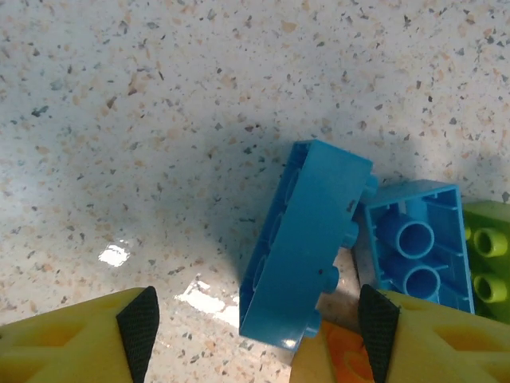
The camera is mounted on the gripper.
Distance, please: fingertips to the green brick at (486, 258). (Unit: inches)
Around 3.1 inches.
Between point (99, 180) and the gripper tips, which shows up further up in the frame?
Point (99, 180).
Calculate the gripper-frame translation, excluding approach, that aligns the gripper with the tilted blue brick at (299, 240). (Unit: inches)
0.5 inches to the right and 0.7 inches up.
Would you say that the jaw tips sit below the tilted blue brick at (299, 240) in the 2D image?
Yes.
